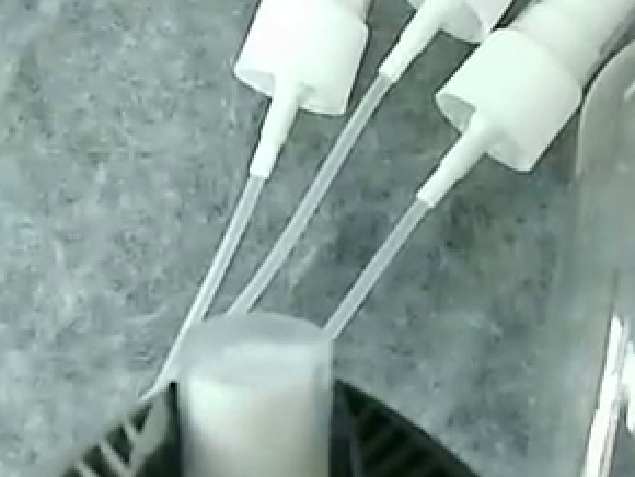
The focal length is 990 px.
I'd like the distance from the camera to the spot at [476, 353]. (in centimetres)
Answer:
19.0
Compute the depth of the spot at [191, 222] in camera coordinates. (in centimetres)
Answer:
20.0
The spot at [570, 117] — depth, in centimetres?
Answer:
19.4
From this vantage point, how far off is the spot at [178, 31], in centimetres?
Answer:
20.6
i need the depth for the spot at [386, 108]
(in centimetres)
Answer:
19.8
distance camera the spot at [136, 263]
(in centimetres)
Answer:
20.1
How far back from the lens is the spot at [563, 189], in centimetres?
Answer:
19.2
